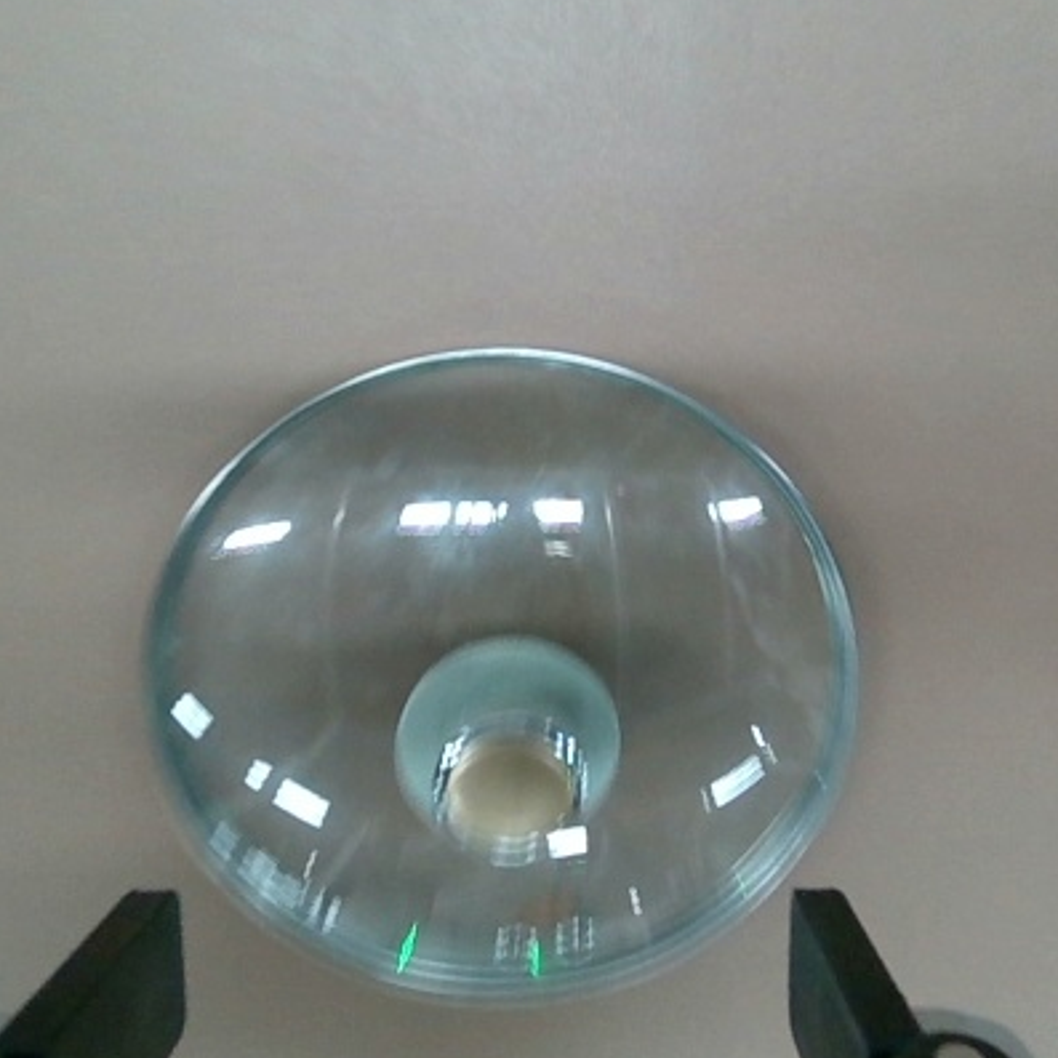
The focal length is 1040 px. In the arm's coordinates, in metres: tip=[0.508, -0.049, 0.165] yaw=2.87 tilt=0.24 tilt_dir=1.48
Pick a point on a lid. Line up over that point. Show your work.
Lid: at (497, 566)
Spot straight below the gripper: (497, 559)
Gap right in the picture ≈ 0.000 m
Gap up in the picture ≈ -0.002 m
Picture right, in the arm's axes = (cos(yaw), sin(yaw)) = (cos(2.87), sin(2.87)) = (-0.963, 0.268)
Picture up, in the arm's axes = (-sin(yaw), cos(yaw)) = (-0.268, -0.963)
Move = gap right × picture right + gap up × picture up = 0.000 × (-0.963, 0.268) + (-0.002) × (-0.268, -0.963) = (0.001, 0.002) m
New position = tip + move = (0.508, -0.049) + (0.001, 0.002) = (0.509, -0.047) m
Length of the move = √(0.001² + 0.002²) = 0.002 m
Lined up already (within 0.02 m)? 0.002 < 0.02, so yes
